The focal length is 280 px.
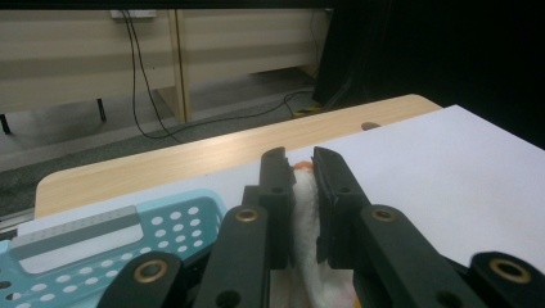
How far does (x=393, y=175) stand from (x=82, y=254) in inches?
15.69

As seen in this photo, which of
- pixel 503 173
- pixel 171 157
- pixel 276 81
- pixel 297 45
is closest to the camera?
pixel 171 157

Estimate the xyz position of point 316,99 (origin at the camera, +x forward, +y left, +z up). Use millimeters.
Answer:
(1741, -274, 342)

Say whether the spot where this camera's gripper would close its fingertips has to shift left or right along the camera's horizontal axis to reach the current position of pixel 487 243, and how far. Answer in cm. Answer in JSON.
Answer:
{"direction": "right", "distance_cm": 25.6}

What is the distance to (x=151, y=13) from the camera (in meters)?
1.144

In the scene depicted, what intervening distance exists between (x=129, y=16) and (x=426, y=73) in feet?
4.126

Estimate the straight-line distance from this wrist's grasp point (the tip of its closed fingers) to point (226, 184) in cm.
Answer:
26.3

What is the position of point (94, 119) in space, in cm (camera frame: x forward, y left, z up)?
(148.4, 95.6, 18.4)

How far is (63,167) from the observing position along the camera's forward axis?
1.204 m

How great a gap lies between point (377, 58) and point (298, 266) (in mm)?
1562

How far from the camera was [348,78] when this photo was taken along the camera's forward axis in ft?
5.035

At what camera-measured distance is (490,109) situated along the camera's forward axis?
0.987 m

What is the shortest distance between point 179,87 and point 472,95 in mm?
1304

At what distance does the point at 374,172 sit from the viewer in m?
0.422

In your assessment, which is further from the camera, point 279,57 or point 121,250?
point 279,57

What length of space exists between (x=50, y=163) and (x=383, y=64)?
1643mm

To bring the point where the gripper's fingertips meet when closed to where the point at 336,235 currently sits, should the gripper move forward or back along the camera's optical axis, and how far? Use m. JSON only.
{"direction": "back", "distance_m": 0.041}

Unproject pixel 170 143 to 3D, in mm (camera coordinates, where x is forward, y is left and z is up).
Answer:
(1420, 522, 57)

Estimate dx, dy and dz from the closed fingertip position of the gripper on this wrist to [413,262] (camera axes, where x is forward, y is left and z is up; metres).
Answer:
(-0.062, -0.017, -0.013)

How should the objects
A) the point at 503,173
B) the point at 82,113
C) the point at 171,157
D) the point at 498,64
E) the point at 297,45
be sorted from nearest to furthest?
1. the point at 171,157
2. the point at 503,173
3. the point at 498,64
4. the point at 82,113
5. the point at 297,45

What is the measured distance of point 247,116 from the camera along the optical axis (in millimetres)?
1710

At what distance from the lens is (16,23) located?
932mm

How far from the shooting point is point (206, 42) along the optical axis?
138.7 cm

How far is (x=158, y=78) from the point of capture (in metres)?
1.336

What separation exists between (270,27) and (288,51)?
0.231 metres

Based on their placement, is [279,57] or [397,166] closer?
[397,166]
